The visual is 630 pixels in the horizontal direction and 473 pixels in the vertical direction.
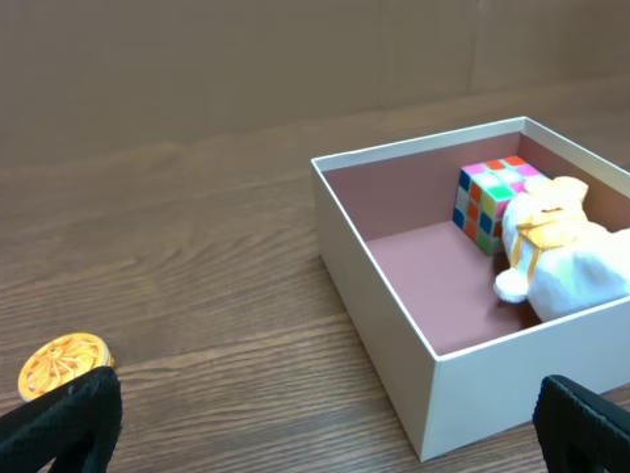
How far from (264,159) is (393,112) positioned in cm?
20.7

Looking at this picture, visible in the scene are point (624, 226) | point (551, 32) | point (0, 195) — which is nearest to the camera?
point (624, 226)

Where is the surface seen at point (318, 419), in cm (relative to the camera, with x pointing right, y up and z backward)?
(0.2, -10.8, -25.0)

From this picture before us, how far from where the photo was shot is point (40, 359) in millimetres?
272

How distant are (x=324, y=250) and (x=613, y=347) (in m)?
0.202

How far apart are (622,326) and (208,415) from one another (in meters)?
0.230

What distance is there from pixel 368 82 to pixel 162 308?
1.368ft

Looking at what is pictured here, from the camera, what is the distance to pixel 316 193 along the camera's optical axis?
0.320 meters

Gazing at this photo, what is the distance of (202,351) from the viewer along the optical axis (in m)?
0.296

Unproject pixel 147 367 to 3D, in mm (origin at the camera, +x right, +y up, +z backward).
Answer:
(-113, -88, -290)

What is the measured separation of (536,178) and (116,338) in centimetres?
34.0

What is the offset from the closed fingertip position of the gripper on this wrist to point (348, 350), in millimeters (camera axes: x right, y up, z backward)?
(20, -43, -192)

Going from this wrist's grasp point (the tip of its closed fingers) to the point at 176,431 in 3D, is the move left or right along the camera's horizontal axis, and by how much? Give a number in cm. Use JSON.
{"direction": "left", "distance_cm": 8.4}

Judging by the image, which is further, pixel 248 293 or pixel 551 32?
pixel 551 32

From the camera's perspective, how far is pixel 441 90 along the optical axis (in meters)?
0.620

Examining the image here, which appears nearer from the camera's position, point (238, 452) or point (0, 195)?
point (238, 452)

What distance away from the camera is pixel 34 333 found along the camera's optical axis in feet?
1.059

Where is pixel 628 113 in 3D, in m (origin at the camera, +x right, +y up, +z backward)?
(0.413, 0.162, -0.543)

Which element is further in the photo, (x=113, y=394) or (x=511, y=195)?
(x=511, y=195)

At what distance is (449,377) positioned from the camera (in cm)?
18.1

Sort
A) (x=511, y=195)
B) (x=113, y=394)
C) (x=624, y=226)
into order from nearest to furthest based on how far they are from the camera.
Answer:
(x=113, y=394) → (x=624, y=226) → (x=511, y=195)

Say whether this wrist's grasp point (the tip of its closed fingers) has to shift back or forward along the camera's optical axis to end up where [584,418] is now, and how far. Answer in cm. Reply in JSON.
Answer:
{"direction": "back", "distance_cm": 2.0}

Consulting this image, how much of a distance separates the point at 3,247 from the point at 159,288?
18.4 centimetres

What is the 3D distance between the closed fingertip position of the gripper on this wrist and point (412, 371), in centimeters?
11.8

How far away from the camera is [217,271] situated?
0.362 meters

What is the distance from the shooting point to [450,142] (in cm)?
33.6

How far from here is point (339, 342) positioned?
0.961ft
